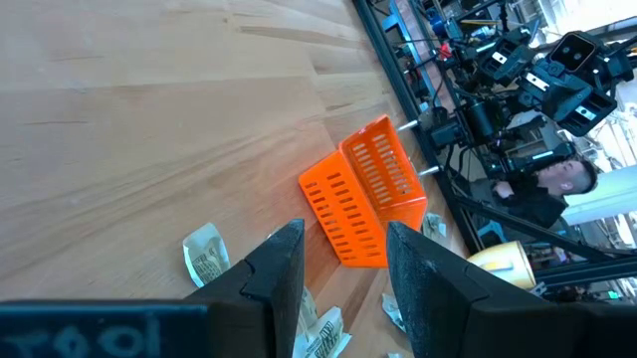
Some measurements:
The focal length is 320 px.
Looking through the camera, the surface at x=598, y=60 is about 0.449 meters away.
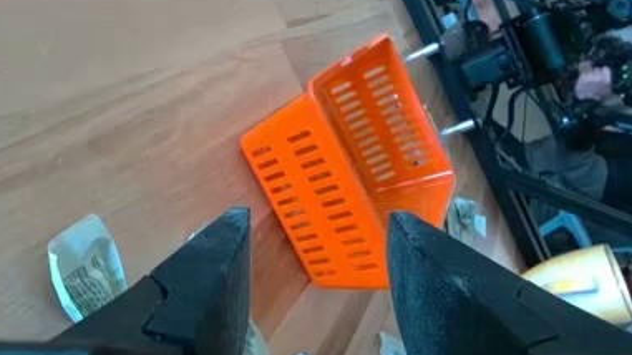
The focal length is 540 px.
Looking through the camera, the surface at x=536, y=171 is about 0.723 meters away.
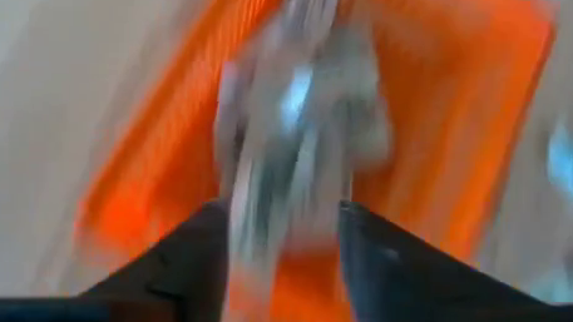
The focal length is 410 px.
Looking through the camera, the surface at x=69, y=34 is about 0.163 meters away.
